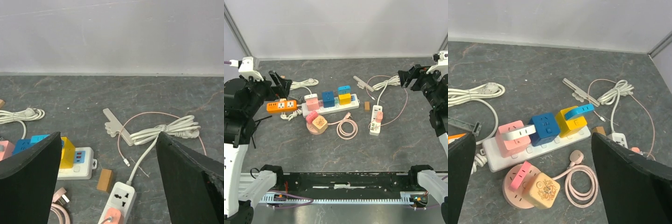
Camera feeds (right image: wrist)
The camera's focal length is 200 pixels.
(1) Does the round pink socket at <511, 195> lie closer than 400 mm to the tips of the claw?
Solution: yes
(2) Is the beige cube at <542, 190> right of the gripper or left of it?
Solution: right
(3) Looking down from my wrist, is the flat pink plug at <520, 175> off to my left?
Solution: yes
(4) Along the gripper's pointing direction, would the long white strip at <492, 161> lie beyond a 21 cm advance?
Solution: no
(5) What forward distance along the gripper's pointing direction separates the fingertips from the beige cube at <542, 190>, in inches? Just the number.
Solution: 2.3
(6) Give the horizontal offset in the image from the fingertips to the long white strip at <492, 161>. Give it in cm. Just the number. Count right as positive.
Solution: -9.7
